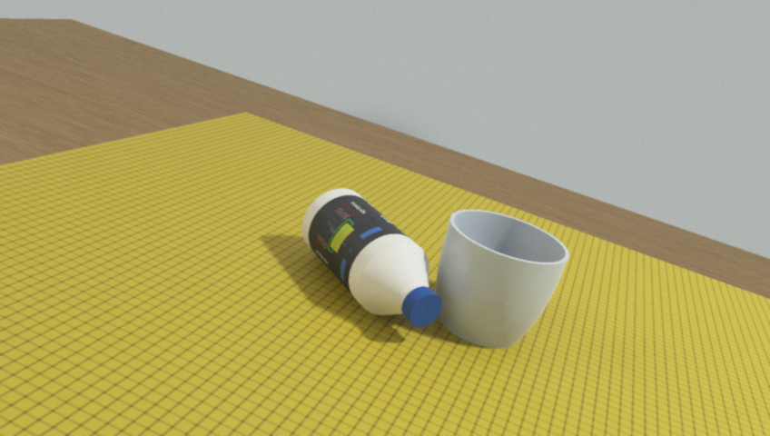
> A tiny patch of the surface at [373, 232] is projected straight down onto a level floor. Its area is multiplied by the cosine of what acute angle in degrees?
26
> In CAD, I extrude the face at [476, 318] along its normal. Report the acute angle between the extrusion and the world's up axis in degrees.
77
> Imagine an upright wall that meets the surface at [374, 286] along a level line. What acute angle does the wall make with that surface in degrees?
2
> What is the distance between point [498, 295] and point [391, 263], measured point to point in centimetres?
9.0
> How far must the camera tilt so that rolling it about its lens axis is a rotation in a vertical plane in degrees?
20
